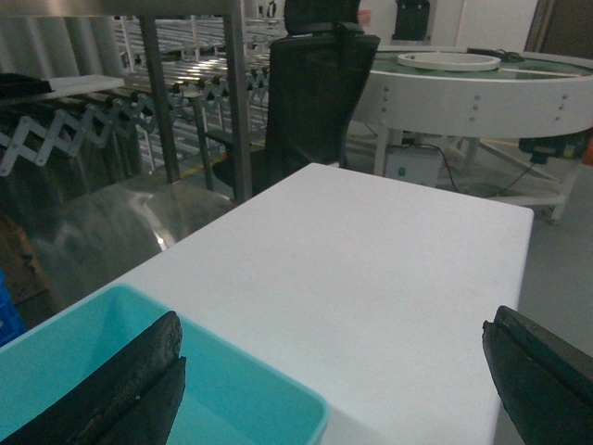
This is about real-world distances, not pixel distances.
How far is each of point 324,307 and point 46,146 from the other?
1289 mm

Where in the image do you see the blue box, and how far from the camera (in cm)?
(278, 393), 25.9 cm

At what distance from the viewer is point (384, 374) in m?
0.389

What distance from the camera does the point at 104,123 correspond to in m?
1.440

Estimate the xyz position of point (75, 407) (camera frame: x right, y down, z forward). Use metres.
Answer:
(-0.041, 0.031, 0.067)

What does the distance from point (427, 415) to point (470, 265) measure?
276 millimetres

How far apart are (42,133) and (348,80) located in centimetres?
107.0

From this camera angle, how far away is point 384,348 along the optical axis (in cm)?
42.0

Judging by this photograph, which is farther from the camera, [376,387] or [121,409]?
[376,387]

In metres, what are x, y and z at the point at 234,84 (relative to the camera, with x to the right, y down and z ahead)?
(-0.208, -0.432, 1.089)

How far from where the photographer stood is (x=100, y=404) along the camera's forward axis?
0.222 feet

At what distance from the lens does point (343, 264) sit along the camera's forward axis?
0.561m

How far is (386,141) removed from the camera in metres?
1.786

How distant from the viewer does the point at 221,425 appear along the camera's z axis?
0.327 m

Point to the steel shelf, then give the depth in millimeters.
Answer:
(235, 93), 1098 millimeters

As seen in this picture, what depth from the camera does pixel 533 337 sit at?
0.084 m

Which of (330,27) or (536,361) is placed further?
(330,27)

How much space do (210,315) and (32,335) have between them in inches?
7.69

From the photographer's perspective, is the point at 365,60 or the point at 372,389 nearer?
the point at 372,389
